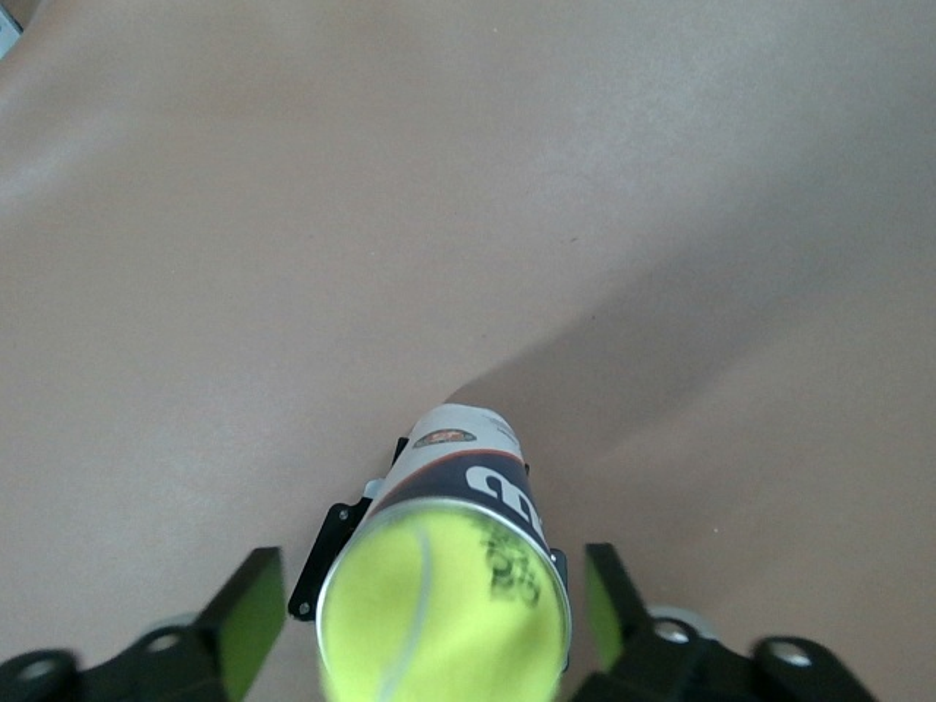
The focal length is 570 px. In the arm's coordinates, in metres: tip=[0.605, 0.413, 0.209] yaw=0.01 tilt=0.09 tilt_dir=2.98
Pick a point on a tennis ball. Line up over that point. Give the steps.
Tennis ball: at (443, 614)
Spot straight below the gripper: (434, 559)
Error right in the image: about 0.005 m
Error up in the image: about -0.008 m
Image right, in the arm's axes = (cos(yaw), sin(yaw)) = (cos(0.01), sin(0.01)) = (1.000, 0.010)
Image up, in the arm's axes = (-sin(yaw), cos(yaw)) = (-0.010, 1.000)
Move = error right * image right + error up * image up = 0.005 * (1.000, 0.010) + (-0.008) * (-0.010, 1.000) = (0.005, -0.008) m
New position = tip + move = (0.605, 0.413) + (0.005, -0.008) = (0.610, 0.405) m
Distance to move = sqrt(0.005^2 + (-0.008)^2) = 0.009 m
Lined up before moving (within 0.02 m)? 0.009 < 0.02, so yes
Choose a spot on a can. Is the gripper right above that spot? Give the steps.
Can: at (471, 490)
Spot straight below the gripper: (434, 559)
Error right in the image: about 0.008 m
Error up in the image: about 0.010 m
Image right, in the arm's axes = (cos(yaw), sin(yaw)) = (cos(0.01), sin(0.01)) = (1.000, 0.010)
Image up, in the arm's axes = (-sin(yaw), cos(yaw)) = (-0.010, 1.000)
Move = error right * image right + error up * image up = 0.008 * (1.000, 0.010) + 0.010 * (-0.010, 1.000) = (0.008, 0.010) m
New position = tip + move = (0.605, 0.413) + (0.008, 0.010) = (0.613, 0.423) m
Distance to move = sqrt(0.008^2 + 0.010^2) = 0.013 m
Lined up (within 0.02 m)? 0.013 < 0.02, so yes
